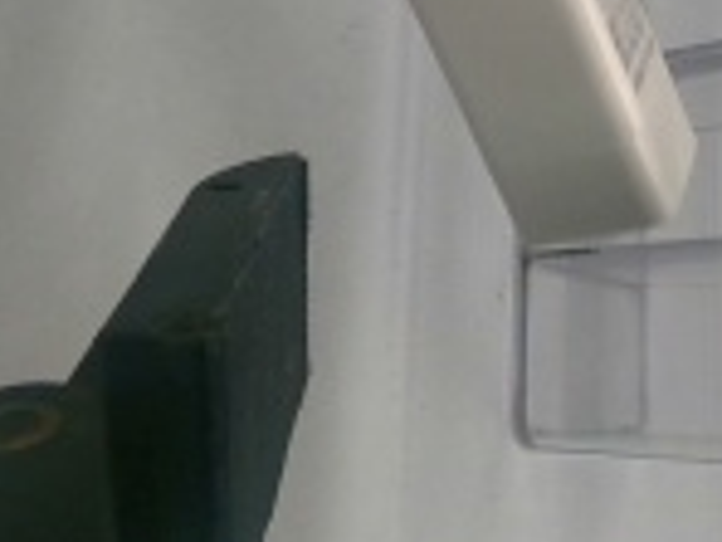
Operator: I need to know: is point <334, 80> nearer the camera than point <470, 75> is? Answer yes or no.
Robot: No.
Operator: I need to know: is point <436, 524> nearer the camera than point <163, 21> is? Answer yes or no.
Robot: No.
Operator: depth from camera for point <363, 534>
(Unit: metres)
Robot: 0.202 metres.
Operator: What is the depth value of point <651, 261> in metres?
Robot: 0.221 metres.
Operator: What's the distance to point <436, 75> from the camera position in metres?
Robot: 0.227 metres.
